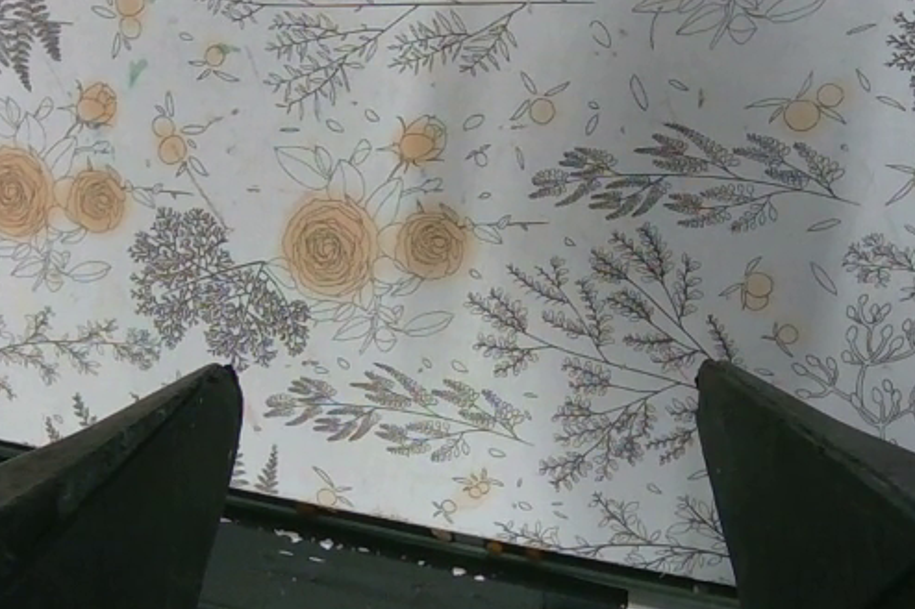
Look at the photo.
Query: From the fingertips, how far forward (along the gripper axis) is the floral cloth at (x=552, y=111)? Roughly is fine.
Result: I'd say 6 inches.
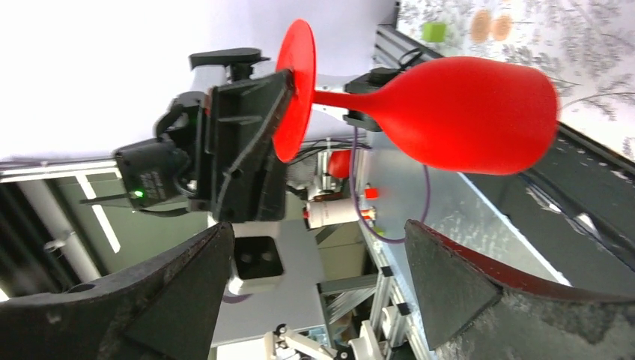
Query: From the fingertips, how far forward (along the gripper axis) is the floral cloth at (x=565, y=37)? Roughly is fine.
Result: I'd say 9 inches.
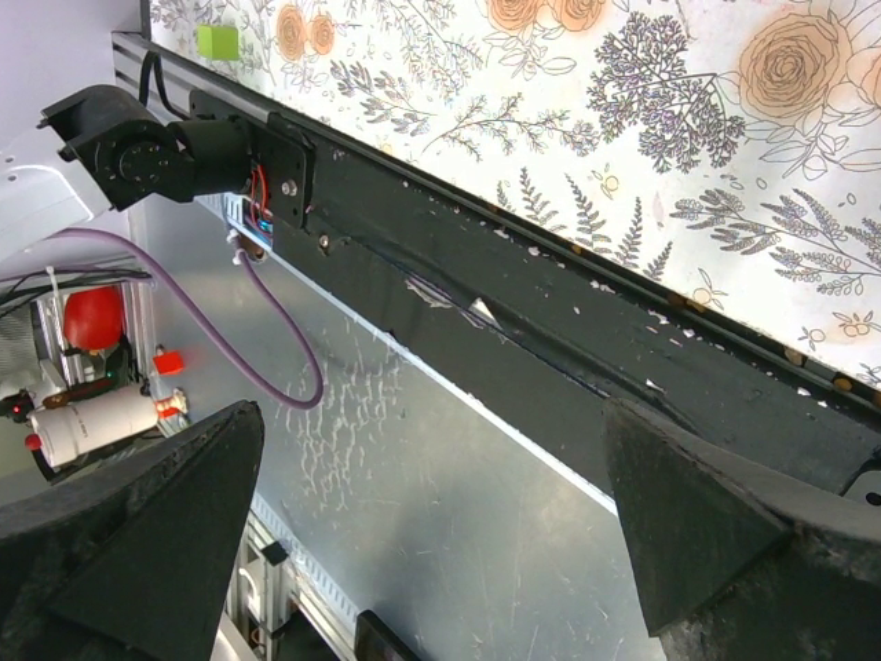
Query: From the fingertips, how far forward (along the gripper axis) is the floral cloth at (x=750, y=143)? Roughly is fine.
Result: I'd say 6 inches.
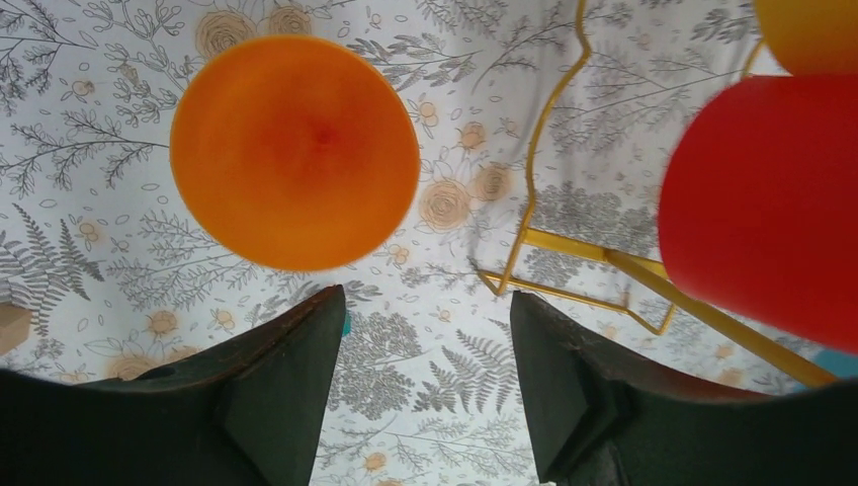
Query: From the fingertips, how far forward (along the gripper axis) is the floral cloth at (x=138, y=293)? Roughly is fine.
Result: I'd say 4 inches.
